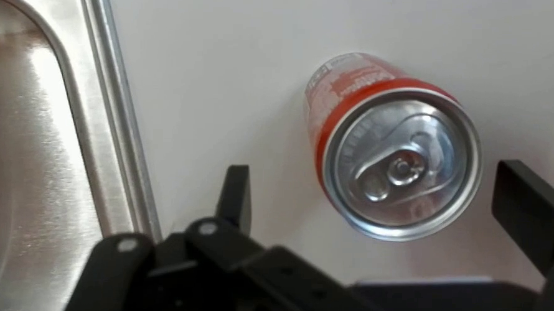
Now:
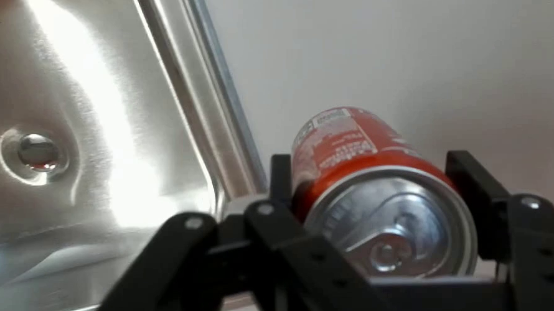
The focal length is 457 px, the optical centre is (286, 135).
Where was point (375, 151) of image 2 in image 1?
moved
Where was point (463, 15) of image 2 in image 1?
hidden
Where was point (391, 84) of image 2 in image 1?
[336, 223]
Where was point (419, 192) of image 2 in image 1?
moved
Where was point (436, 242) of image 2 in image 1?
moved
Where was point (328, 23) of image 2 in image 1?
[269, 144]
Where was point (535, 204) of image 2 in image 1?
on the gripper
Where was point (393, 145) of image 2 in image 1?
moved
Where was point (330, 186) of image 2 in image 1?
moved
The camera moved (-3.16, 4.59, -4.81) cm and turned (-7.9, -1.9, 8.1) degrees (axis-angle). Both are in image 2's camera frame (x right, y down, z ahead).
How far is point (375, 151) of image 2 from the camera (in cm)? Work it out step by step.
In image 1: it moved, so can't triangulate
Depth by eye ≈ 14.9 cm
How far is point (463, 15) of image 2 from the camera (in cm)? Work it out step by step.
In image 1: hidden, so can't triangulate
Depth by eye ≈ 31.0 cm
